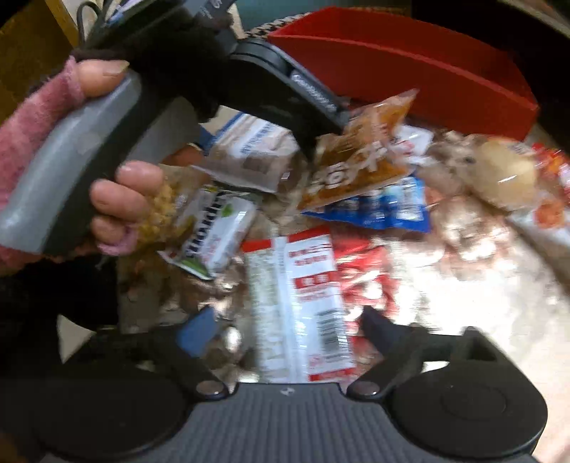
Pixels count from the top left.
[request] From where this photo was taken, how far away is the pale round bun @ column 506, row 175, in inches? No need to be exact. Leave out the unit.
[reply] 6
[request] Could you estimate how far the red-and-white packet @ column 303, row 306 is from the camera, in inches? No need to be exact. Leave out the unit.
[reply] 6
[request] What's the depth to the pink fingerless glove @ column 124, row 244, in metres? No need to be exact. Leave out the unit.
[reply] 0.11
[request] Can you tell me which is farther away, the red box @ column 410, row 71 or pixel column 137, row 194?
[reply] red box @ column 410, row 71
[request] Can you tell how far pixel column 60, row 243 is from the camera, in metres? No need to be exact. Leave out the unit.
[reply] 0.07
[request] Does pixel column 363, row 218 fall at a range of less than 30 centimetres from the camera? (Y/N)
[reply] Y
